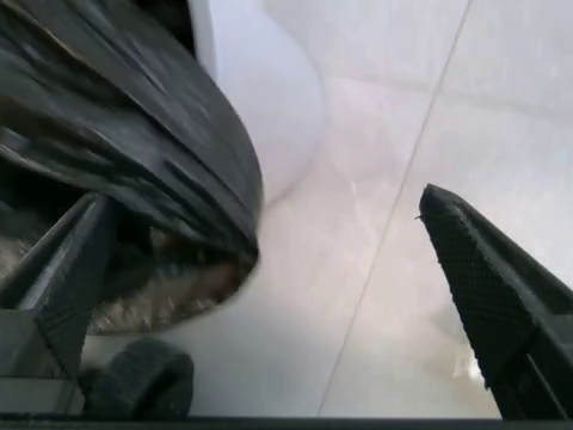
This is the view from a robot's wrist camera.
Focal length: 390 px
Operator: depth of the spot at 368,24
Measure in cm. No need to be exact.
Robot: 42
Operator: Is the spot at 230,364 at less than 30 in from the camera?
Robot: Yep
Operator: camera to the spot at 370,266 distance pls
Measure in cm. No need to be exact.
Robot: 47
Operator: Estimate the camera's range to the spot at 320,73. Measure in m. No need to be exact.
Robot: 0.44
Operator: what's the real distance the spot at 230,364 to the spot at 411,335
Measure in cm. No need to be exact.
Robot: 25
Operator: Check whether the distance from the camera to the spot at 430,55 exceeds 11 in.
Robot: Yep
